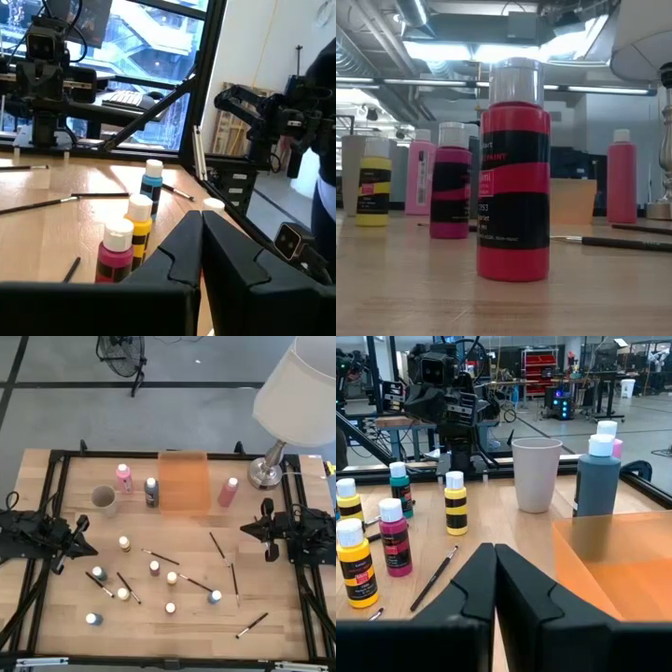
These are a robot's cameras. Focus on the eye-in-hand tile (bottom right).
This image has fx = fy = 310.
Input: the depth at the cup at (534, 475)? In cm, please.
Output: About 52.3 cm.
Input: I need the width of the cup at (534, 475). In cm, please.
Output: 7.1 cm wide.
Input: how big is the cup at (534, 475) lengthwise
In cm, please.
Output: Around 13.9 cm, longest side.
